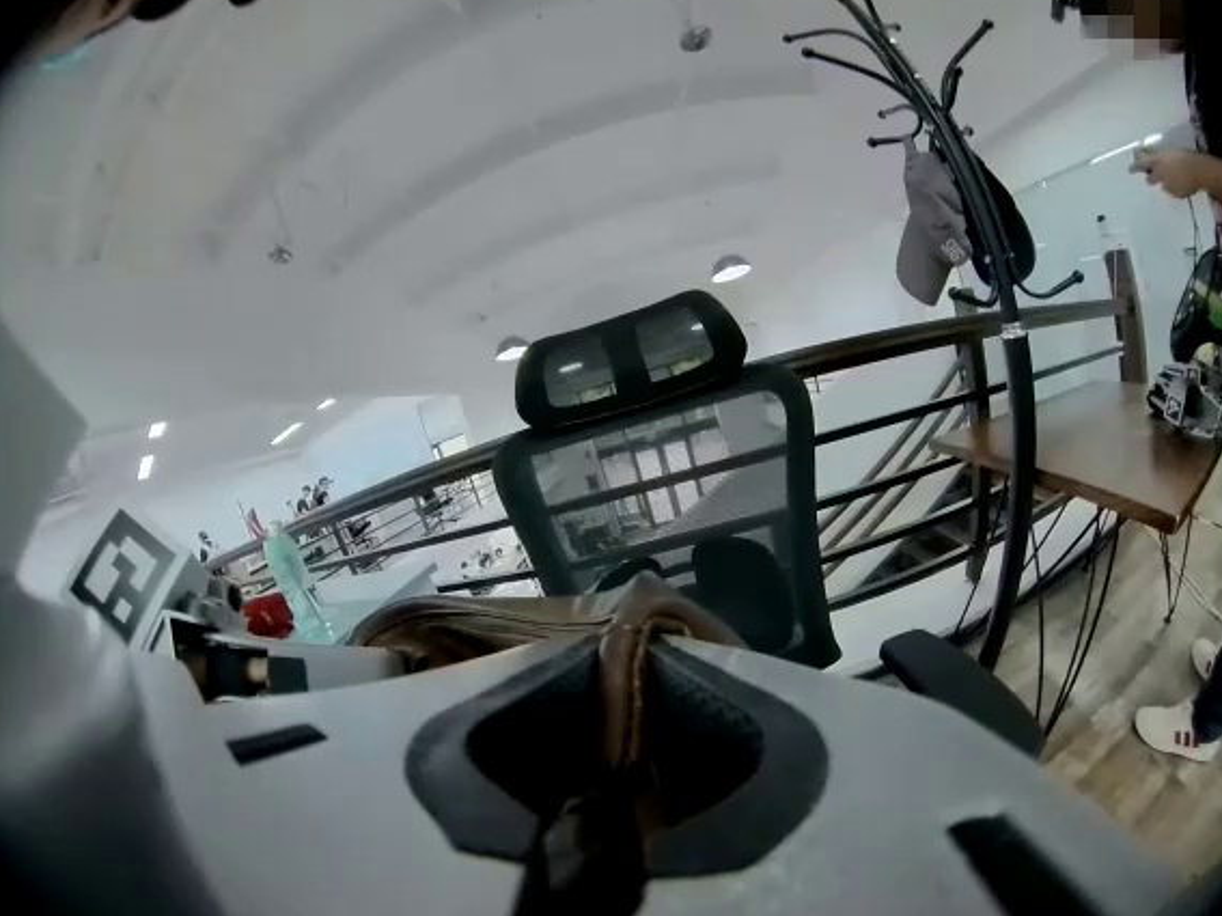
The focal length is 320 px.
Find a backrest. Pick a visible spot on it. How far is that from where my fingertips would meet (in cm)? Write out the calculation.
Where the fingertips would meet: at (601, 630), depth ≈ 10.7 cm
Backrest: at (669, 455), depth ≈ 49.2 cm
Ahead = object depth - fingertip depth = 49.2 - 10.7 = 38.5 cm
Right of the fingertips ≈ 8.0 cm
Down from the fingertips ≈ -8.7 cm
Total distance = √(ahead² + right² + down²) = √(38.5² + 8.0² + (-8.7)²) = 40.3 cm
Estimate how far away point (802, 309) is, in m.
3.91
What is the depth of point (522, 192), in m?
2.67
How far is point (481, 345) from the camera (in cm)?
469.5
